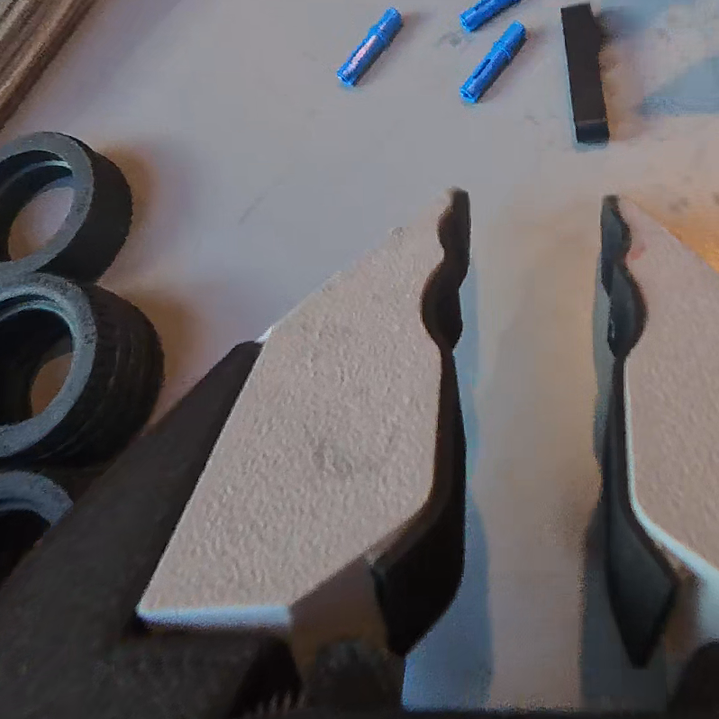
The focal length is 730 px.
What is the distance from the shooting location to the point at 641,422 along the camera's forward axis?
0.079 metres

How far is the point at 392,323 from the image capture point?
99 mm

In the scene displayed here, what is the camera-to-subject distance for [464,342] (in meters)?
0.166

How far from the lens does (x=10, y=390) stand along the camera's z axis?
20.2 cm

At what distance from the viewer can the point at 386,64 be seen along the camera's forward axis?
0.192 m

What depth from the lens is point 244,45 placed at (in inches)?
8.31

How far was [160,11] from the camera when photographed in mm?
226
